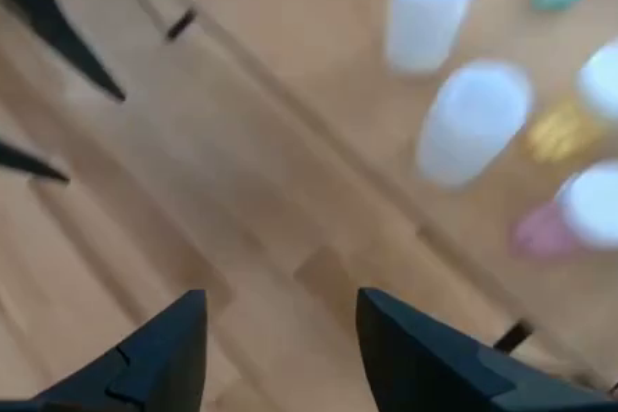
fingertip approach offset of the white cap @ column 613, row 196 - 4.8 centimeters
the white cap @ column 613, row 196 lateral offset from the jaws - right by 11.1 centimeters
